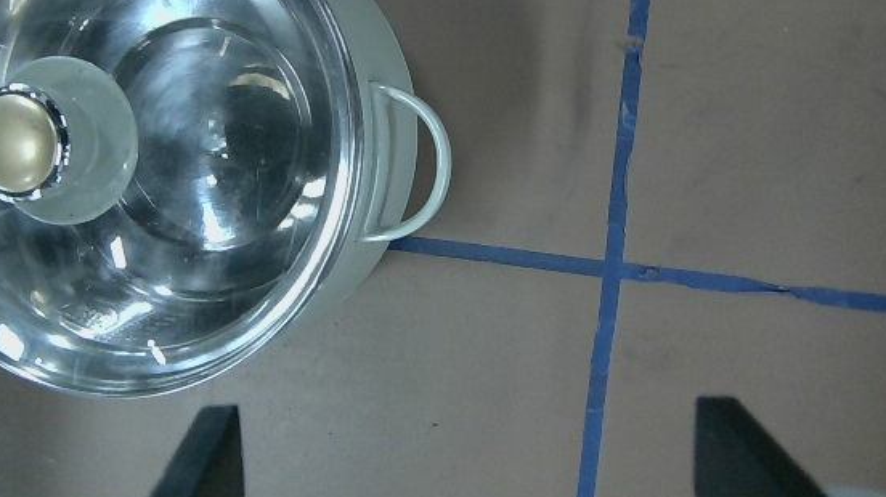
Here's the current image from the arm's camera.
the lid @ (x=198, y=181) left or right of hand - Left
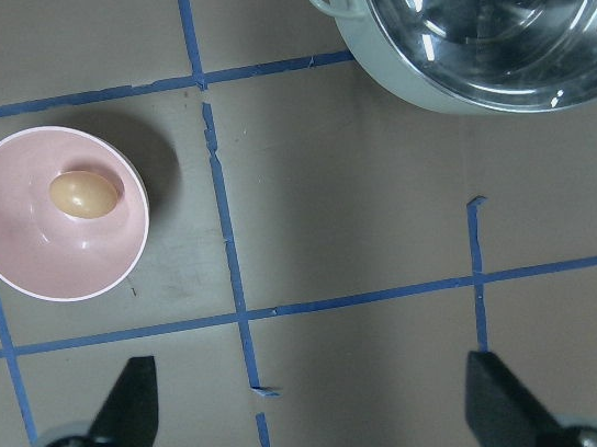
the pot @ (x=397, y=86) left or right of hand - Right
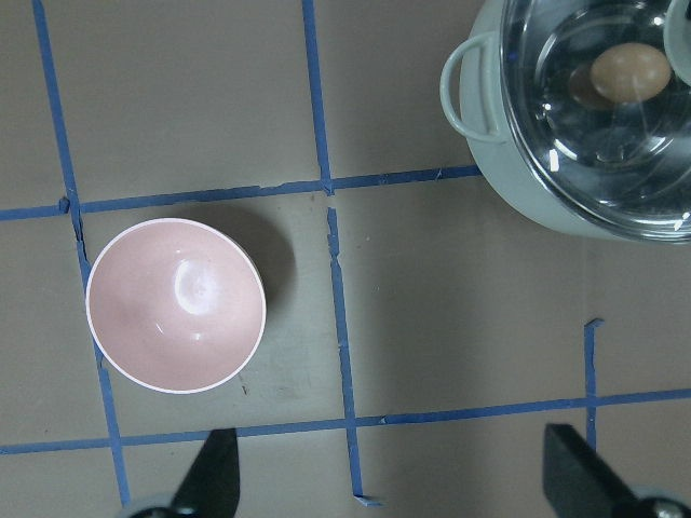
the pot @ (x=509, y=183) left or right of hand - Right
